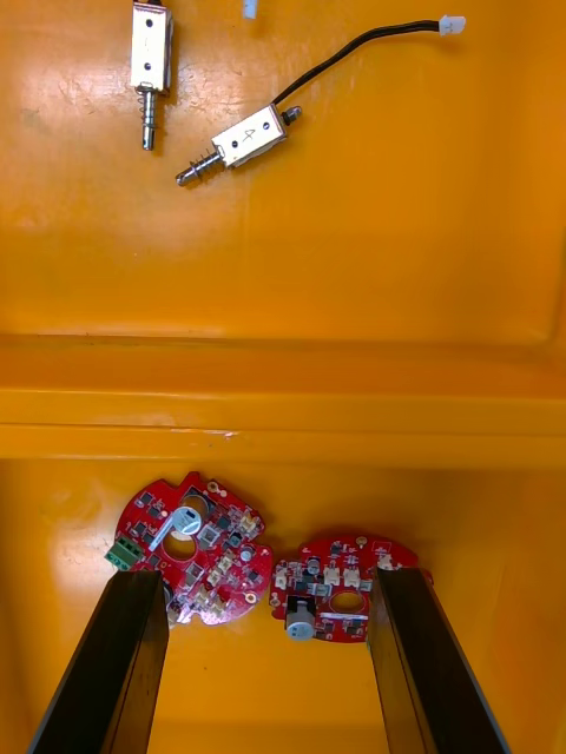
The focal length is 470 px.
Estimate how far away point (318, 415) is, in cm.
17.6
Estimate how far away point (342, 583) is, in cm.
26.2
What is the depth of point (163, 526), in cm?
26.0
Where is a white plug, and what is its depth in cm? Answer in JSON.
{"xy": [447, 25], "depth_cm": 17.7}
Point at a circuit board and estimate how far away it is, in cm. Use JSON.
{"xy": [224, 569], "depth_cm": 25.6}
